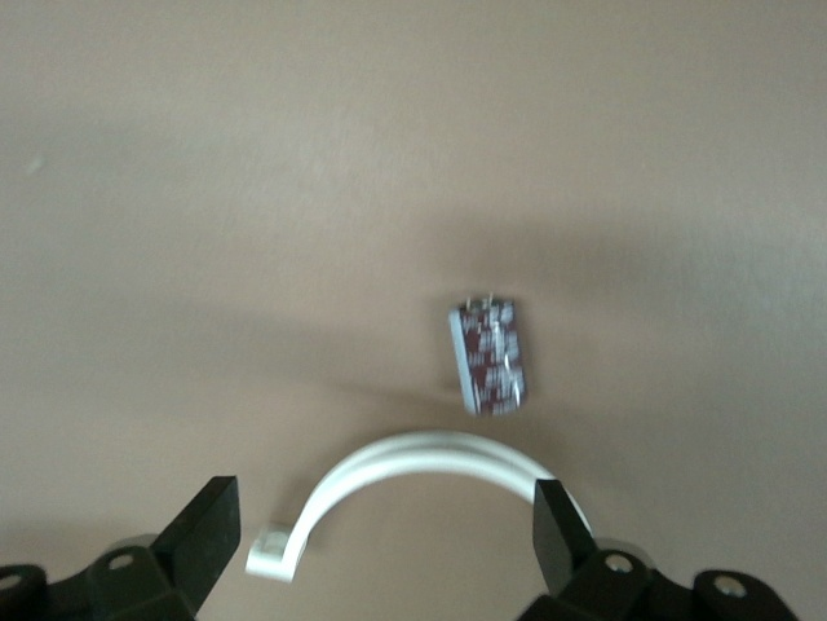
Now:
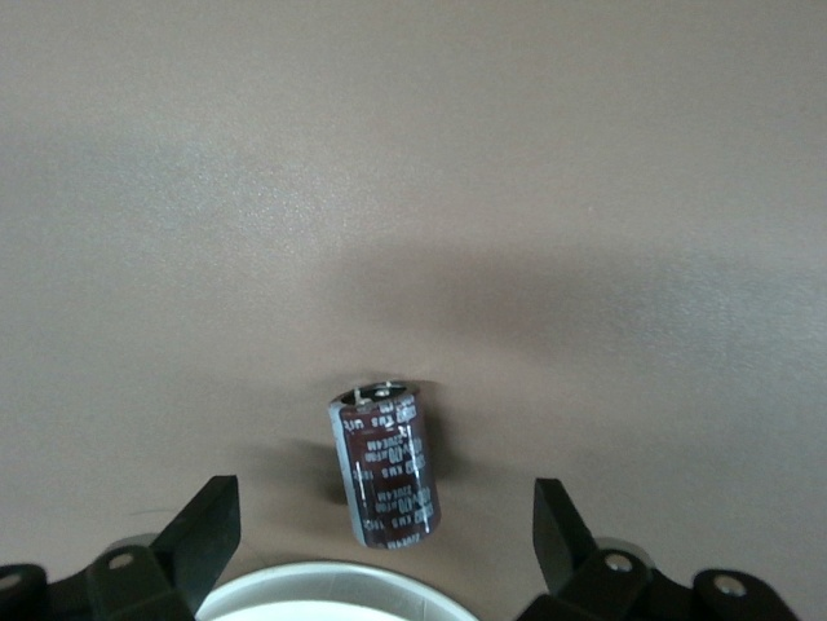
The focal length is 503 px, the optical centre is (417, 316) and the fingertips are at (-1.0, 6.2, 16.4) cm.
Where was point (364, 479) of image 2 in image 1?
[477, 363]
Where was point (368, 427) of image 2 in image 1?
[481, 326]
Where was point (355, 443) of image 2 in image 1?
[472, 337]
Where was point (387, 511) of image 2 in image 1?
[493, 387]
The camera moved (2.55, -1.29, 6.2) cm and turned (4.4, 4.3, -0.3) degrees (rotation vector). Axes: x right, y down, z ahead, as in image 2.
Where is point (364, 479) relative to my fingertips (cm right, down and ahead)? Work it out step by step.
Match in image 1: (477, 363)
Lens distortion: small
Corrected for the turn = (477, 363) rotated by (-4.4, -4.3, 0.3) degrees = (439, 402)
Shift in y = 402 - 479 = -77 px
Pixels from centre = 402 - 316 = 86 px
Depth = (focal length · move down - pixels from centre · move ahead) / shift = (503 · (-1.29) - 86 · 6.2) / (-77) = (-648.87 - 533.2) / (-77) = -1182.07 / (-77) = 15.4 cm
Right of the camera = (x - centre x) · depth / focal length = (364 - 417) · 15.4 / 503 = -1.6 cm
Down from the camera = (y - centre y) · depth / focal length = (479 - 316) · 15.4 / 503 = 5.0 cm
Offset = (right, down, depth) - fingertips = (-1.6, 5.0, 15.4) - (-1.0, 6.2, 16.4) = (-0.6, -1.2, -1.0) cm
Between the fingers? maybe
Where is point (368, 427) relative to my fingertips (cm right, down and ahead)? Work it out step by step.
Match in image 1: (481, 326)
Lens distortion: small
Corrected for the turn = (481, 326) rotated by (-4.4, -4.3, 0.3) degrees = (443, 365)
Shift in x = 443 - 368 = 75 px
Pixels from centre = 443 - 417 = 26 px
Depth = (focal length · move right - pixels from centre · move ahead) / shift = (503 · 2.55 - 26 · 6.2) / 75 = (1282.65 - 161.2) / 75 = 1121.45 / 75 = 15.0 cm
Right of the camera = (x - centre x) · depth / focal length = (368 - 417) · 15.0 / 503 = -1.5 cm
Down from the camera = (y - centre y) · depth / focal length = (427 - 316) · 15.0 / 503 = 3.3 cm
Offset = (right, down, depth) - fingertips = (-1.5, 3.3, 15.0) - (-1.0, 6.2, 16.4) = (-0.5, -2.9, -1.4) cm
Between the fingers? no
